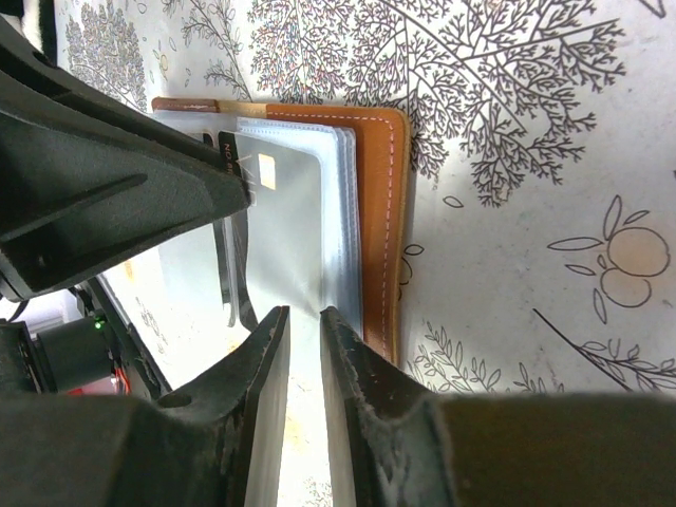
Give the depth of the spot at 518,252 relative to the camera. In cm, please. Use a full sentence.
The estimated depth of the spot at 518,252 from the camera is 10.7 cm.
Which would the camera see as farther away: the spot at 262,214 or the spot at 405,228? Use a full sentence.
In this photo, of the spot at 262,214 and the spot at 405,228, the more distant one is the spot at 262,214.
The spot at 638,41 to the spot at 638,285, how far in cm? Use a full sentence.
The estimated distance from the spot at 638,285 to the spot at 638,41 is 4.4 cm.
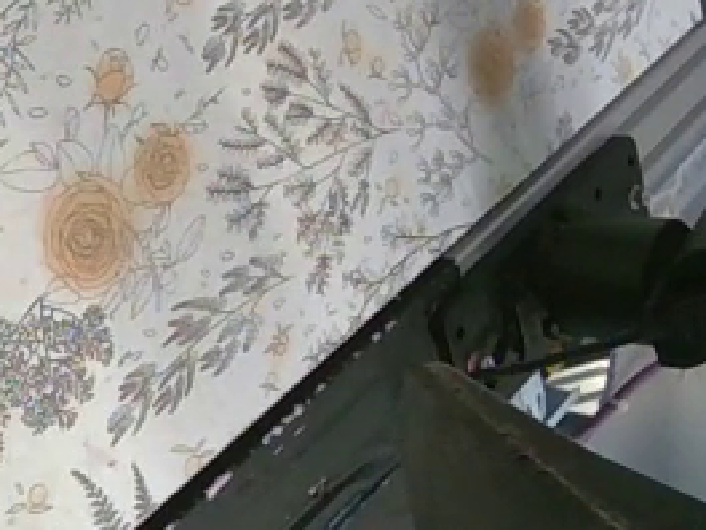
Give the depth of the spot at 70,381 relative to the camera. In cm, please. Use a full sentence.
The estimated depth of the spot at 70,381 from the camera is 39.1 cm.
Which would the camera see as farther away: the spot at 461,440 or the spot at 621,100? Use a full sentence.
In this photo, of the spot at 461,440 and the spot at 621,100, the more distant one is the spot at 621,100.
The spot at 621,100 to the spot at 530,220, how far in cm? Use a full sentence.
The estimated distance from the spot at 530,220 to the spot at 621,100 is 12.6 cm.
